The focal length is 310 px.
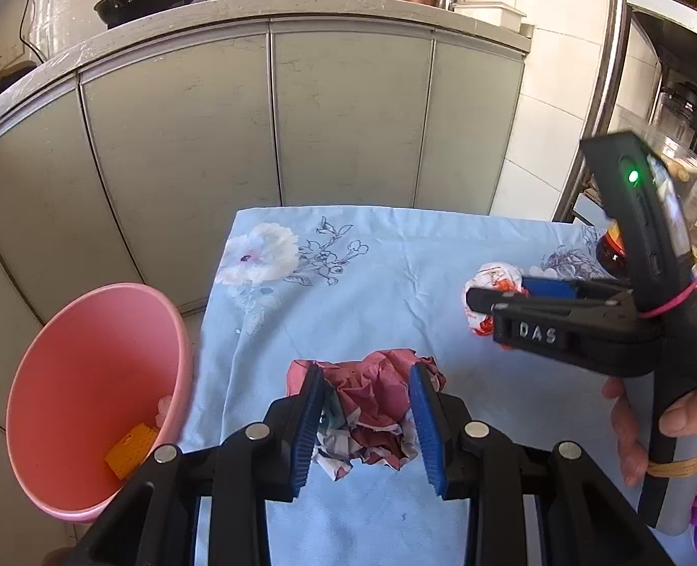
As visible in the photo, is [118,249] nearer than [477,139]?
Yes

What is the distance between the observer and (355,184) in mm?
796

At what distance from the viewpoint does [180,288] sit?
75.2 cm

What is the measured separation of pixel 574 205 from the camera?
416 mm

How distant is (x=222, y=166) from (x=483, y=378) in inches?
25.22

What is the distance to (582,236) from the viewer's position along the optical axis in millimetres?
324

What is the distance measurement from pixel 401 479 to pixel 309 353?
0.11 m

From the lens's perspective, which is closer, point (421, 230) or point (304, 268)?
point (304, 268)

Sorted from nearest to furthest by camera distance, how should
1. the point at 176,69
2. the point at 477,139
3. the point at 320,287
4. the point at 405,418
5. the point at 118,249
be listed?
the point at 405,418, the point at 320,287, the point at 176,69, the point at 118,249, the point at 477,139

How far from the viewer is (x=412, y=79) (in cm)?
64.7

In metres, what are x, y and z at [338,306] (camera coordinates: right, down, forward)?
(-0.008, 0.019, 0.250)

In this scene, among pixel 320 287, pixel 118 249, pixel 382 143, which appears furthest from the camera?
pixel 382 143

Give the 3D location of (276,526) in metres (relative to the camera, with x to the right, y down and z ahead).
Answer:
(-0.042, 0.132, 0.131)

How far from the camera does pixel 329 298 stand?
0.840 feet

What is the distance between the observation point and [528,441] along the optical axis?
16.5 cm

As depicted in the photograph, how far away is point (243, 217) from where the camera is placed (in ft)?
1.06

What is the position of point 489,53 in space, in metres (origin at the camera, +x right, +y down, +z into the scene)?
(0.387, -0.663, 0.650)

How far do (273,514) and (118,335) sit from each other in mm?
263

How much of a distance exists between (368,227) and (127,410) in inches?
14.95

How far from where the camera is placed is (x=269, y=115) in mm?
586

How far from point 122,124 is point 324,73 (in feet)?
1.42

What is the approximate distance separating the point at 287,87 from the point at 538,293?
2.006ft

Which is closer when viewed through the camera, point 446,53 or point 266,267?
point 266,267
